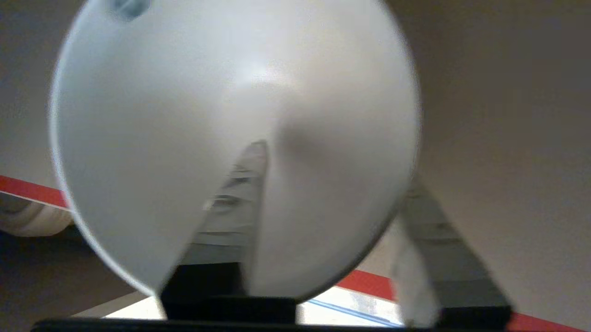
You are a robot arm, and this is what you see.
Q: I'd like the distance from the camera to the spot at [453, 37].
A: It's 6.1 in away.
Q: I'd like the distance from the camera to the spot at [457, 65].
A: It's 6.0 in away.
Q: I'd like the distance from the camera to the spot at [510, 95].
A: It's 5.7 in away.
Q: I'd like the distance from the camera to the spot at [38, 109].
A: It's 7.6 in away.
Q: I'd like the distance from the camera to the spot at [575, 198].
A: It's 5.2 in away.
